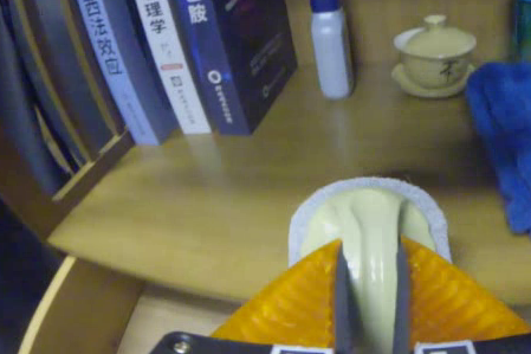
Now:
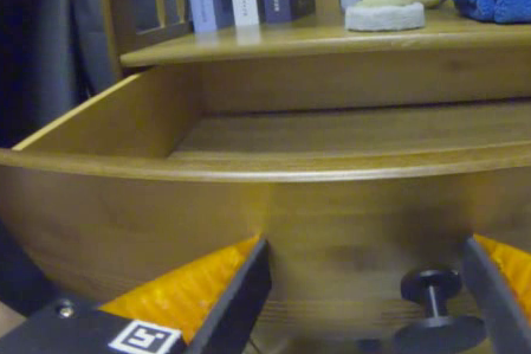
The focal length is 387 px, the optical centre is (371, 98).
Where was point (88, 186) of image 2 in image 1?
out of view
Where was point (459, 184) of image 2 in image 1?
out of view
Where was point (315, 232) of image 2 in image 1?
out of view
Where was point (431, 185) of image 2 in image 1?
out of view
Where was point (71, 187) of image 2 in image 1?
out of view
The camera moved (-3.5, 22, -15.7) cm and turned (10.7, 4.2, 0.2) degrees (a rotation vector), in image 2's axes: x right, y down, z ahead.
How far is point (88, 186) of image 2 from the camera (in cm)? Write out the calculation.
Match in image 1: out of view, so can't triangulate
Estimated depth ~ 13.6 cm
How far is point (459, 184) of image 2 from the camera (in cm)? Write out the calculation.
Match in image 1: out of view, so can't triangulate
Estimated depth ~ 13.5 cm
